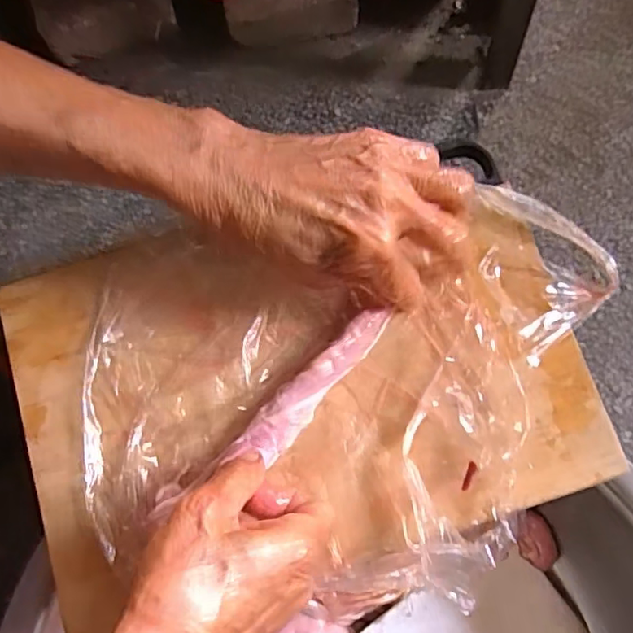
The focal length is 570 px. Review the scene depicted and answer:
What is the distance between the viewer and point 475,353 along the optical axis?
319 mm

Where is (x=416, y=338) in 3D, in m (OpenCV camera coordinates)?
(0.060, 0.013, 0.340)

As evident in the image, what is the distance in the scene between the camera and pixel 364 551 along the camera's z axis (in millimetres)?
306

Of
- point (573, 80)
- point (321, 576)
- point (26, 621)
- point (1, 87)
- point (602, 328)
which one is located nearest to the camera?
point (1, 87)

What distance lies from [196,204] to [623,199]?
0.407m

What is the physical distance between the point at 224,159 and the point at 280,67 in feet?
1.119

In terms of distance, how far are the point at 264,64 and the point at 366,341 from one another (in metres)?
0.356

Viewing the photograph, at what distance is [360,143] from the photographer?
0.281 meters

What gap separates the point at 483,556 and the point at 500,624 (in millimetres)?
161

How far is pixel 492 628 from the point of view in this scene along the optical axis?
0.395 meters

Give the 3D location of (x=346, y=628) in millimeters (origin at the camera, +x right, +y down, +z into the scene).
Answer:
(22, 233, 406)

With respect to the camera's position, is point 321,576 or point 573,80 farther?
point 573,80

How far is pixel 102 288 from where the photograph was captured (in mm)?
361

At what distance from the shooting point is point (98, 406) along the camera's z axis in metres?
0.342

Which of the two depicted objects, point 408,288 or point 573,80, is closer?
point 408,288

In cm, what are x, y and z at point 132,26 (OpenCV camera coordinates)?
(-16.9, -26.5, 55.0)

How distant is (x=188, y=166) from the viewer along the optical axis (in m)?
0.265

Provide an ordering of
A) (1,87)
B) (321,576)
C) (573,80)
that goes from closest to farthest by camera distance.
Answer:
(1,87) < (321,576) < (573,80)

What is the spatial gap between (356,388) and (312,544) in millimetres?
105

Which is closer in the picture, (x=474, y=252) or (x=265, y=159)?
(x=265, y=159)

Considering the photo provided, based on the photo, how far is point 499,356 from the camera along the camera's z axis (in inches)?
12.71

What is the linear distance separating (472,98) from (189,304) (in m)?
0.343

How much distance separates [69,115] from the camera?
0.259 meters
